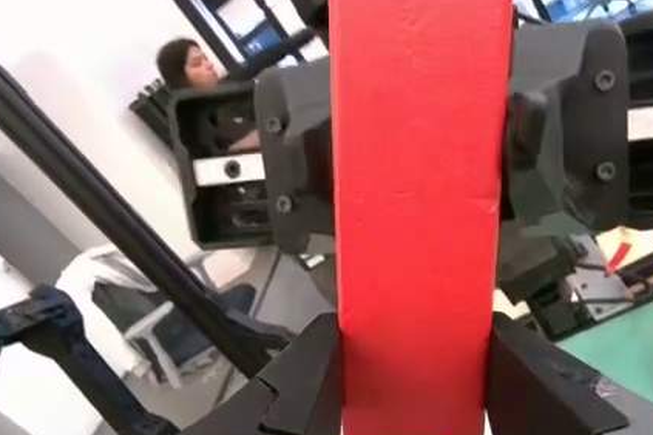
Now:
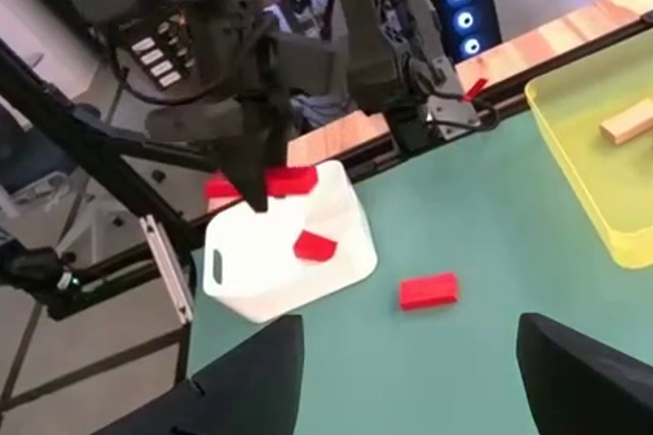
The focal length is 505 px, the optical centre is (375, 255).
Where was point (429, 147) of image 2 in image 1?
[578, 329]
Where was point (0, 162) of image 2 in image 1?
[173, 338]
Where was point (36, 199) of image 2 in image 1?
[197, 371]
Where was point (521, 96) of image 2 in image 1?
out of view
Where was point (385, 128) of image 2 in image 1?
[526, 313]
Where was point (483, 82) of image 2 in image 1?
[627, 248]
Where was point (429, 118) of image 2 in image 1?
[574, 297]
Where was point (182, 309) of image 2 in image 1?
out of view
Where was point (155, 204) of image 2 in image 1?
hidden
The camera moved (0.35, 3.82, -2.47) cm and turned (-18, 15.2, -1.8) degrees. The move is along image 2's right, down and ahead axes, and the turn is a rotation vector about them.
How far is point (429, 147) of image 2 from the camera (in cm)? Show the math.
In image 1: (578, 329)
Lens distortion: small
With the camera's turn undone = (578, 329) rotated by (18, -15.2, 1.8) degrees = (434, 172)
Disparity in y = 172 - 147 = 25 px
Pixels from centre = 172 - 255 = -83 px
Depth = (focal length * move down - pixels from centre * move ahead) / disparity = (505 * 3.82 - (-83) * (-2.47)) / 25 = (1929.1 - 205.01) / 25 = 1724.09 / 25 = 69.0 cm
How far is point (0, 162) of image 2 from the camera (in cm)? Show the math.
In image 1: (173, 338)
Lens distortion: small
With the camera's turn undone = (173, 338) rotated by (18, -15.2, 1.8) degrees = (-7, 168)
Disparity in x = -7 - 0 = -7 px, too small to triangulate
Depth by eye: about 210.0 cm
